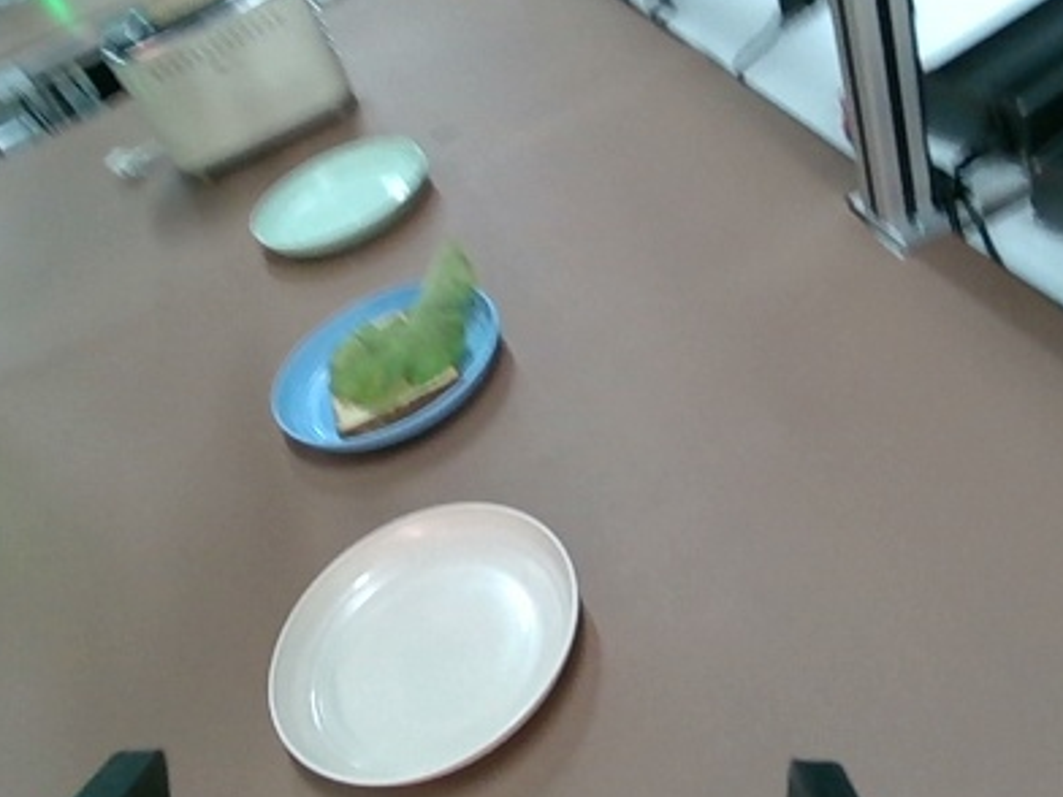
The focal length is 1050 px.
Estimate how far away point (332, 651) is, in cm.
65.9
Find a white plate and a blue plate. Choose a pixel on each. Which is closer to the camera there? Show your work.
White plate: pixel (427, 641), depth ≈ 64.2 cm
Blue plate: pixel (299, 389), depth ≈ 87.1 cm
Compare the depths: 64.2 < 87.1
Answer: white plate
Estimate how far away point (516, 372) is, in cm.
82.3
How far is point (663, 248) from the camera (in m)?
0.89
